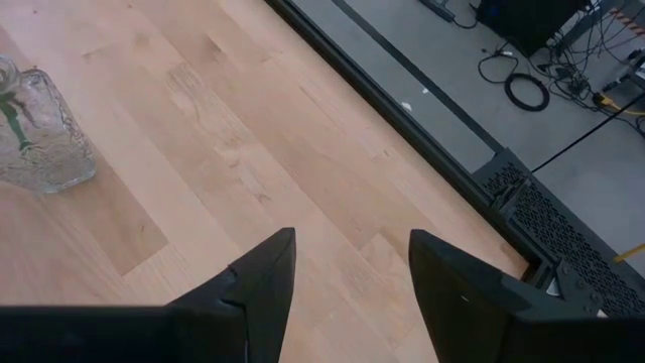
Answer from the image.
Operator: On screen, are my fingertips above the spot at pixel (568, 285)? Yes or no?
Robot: yes
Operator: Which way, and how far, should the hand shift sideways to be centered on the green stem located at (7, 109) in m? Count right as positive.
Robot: -0.228
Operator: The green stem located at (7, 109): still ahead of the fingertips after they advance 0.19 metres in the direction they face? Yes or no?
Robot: no
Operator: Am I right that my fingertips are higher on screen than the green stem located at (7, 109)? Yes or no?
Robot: no
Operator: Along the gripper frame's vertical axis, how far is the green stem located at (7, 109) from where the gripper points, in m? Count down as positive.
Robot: -0.025
